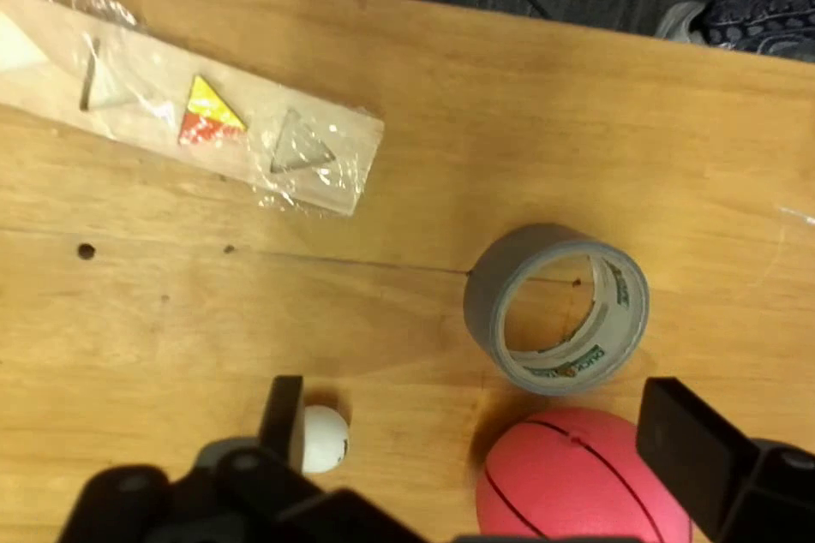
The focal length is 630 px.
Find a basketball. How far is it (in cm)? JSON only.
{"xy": [568, 485], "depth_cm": 32.4}
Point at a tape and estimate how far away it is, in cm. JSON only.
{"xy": [556, 371], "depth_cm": 37.4}
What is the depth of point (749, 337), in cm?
42.1
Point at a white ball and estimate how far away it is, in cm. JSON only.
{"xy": [324, 422], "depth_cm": 36.7}
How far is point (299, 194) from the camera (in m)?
0.341
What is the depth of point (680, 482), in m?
0.141
